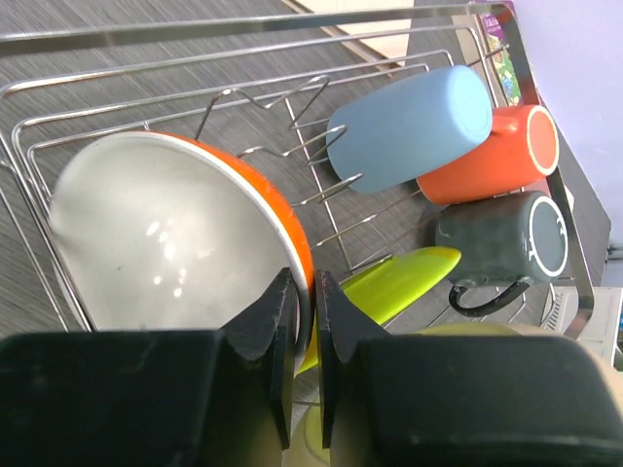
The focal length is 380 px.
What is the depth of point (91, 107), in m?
0.23
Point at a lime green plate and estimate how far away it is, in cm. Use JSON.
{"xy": [382, 291], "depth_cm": 18.0}
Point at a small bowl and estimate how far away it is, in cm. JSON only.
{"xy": [173, 233], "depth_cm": 16.7}
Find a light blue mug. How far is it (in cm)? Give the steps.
Location: (414, 125)
Endpoints: (331, 161), (488, 94)
Size in pixels = √((488 − 331)² + (161 − 94)²) = 171 px
Real size ≈ 11.8 cm
Depth = focal length × real size / size in pixels = 380 × 11.8 / 171 = 26.2 cm
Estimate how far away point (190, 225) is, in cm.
16.6
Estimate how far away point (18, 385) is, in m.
0.03
